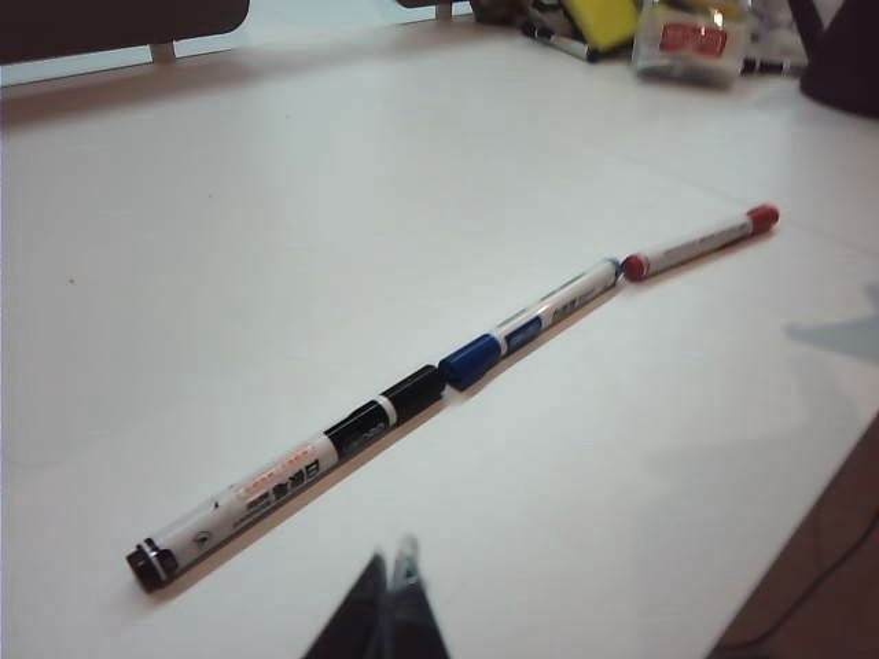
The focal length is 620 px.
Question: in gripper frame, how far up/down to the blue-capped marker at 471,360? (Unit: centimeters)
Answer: 7.7 cm down

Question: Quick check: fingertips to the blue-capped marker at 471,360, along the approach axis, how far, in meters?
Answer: 0.188 m

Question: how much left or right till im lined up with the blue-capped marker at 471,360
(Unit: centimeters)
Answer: 1.7 cm to the right

